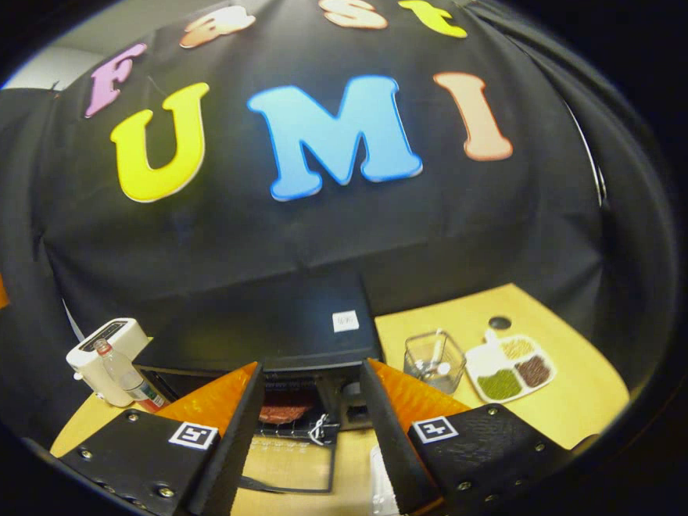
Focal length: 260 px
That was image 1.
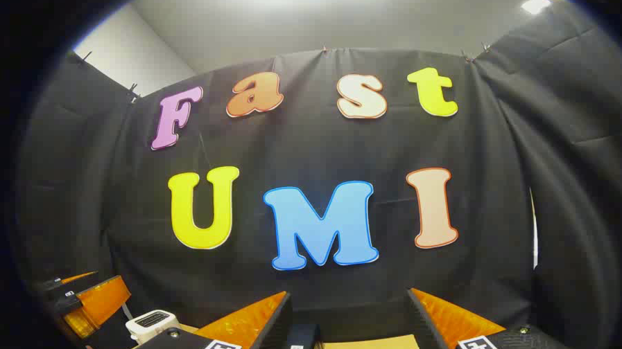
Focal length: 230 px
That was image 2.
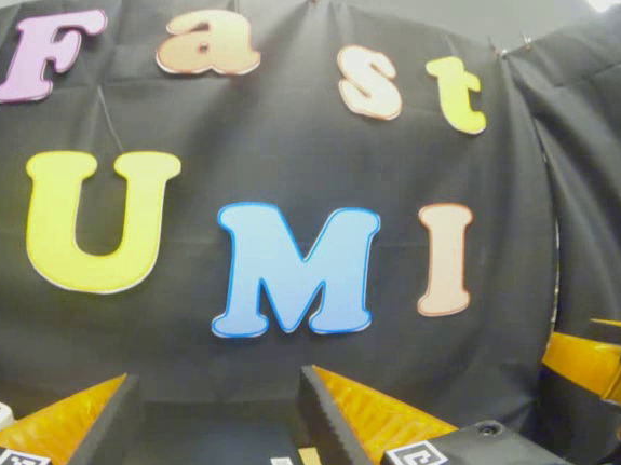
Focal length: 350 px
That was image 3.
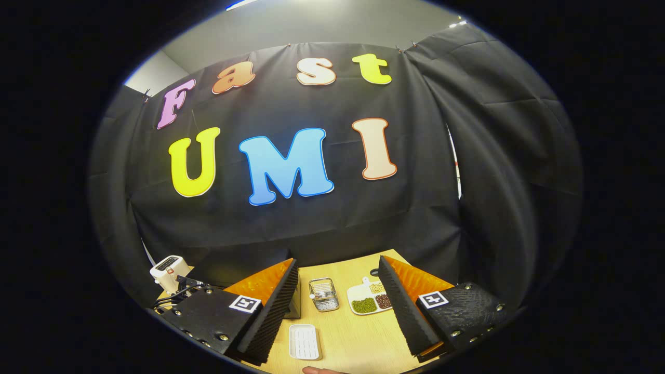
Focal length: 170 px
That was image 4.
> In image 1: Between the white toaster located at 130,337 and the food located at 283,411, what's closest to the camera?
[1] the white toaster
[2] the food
[2]
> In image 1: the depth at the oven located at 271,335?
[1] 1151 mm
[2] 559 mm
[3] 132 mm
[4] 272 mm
[4]
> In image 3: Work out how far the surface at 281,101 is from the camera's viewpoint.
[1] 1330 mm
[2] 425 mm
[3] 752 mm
[3]
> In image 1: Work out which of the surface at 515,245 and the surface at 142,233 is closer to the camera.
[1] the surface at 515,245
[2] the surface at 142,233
[2]
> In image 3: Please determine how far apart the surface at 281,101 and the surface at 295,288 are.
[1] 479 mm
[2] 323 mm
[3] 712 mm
[1]
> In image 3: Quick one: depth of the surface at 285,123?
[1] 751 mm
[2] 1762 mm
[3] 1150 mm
[1]
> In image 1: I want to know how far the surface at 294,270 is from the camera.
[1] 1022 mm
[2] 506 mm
[2]
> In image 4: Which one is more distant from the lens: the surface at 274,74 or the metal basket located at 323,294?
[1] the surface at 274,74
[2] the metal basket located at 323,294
[1]
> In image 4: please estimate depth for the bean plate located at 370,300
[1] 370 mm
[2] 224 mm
[1]
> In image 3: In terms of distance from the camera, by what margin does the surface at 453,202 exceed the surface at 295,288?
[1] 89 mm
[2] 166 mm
[2]
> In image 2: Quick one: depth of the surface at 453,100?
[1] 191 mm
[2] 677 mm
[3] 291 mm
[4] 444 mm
[2]
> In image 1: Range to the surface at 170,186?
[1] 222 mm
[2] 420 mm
[2]
